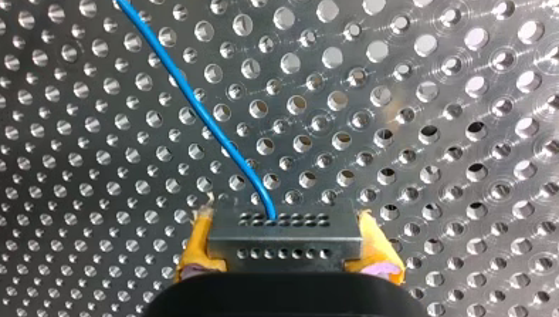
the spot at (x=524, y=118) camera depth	186 mm
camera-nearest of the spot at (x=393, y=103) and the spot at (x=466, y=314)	The spot at (x=393, y=103)
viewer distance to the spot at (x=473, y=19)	177 mm
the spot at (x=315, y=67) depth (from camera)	200 mm
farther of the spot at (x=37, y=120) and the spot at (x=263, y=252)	The spot at (x=37, y=120)
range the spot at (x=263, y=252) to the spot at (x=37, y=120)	201 mm
